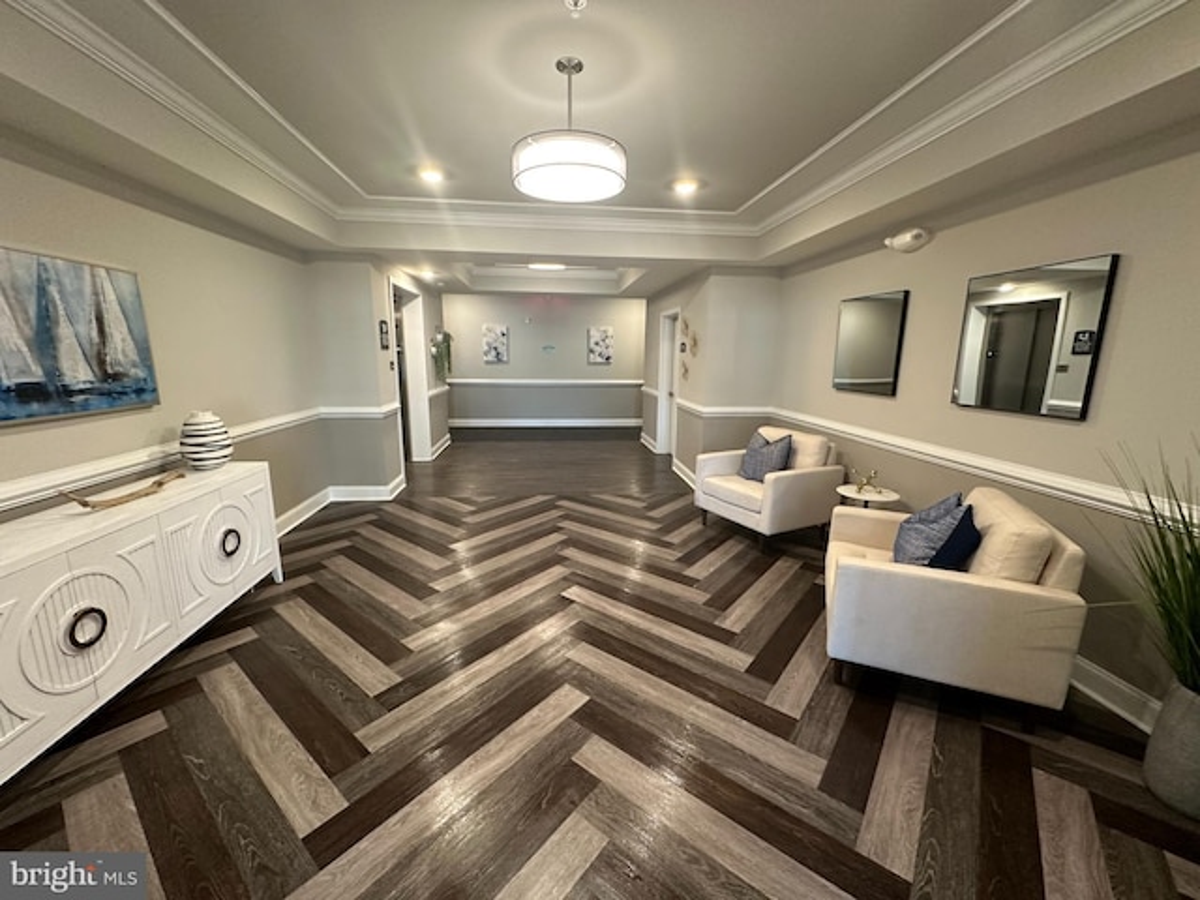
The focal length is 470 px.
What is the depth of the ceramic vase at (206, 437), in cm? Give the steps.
Endpoints: (205, 411), (205, 470)
Physical span ≈ 33.0 cm
Span in pixels = 470 − 411 = 59 px
Depth = focal length × physical span / span in pixels = 470 × 33.0 / 59 = 262.9 cm
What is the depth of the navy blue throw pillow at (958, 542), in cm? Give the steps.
Endpoints: (972, 505), (931, 568)
Physical span ≈ 32.4 cm
Span in pixels = √((972 − 931)² + (568 − 505)²) = 75 px
Depth = focal length × physical span / span in pixels = 470 × 32.4 / 75 = 203.0 cm
